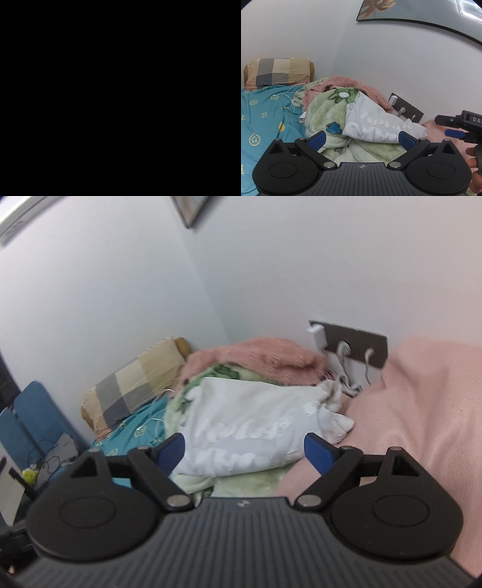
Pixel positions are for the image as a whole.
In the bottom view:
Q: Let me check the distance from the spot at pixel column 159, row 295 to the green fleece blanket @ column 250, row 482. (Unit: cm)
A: 133 centimeters or so.
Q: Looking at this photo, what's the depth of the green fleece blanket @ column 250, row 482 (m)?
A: That's 0.29 meters.
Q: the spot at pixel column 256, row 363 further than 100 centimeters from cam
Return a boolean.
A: False
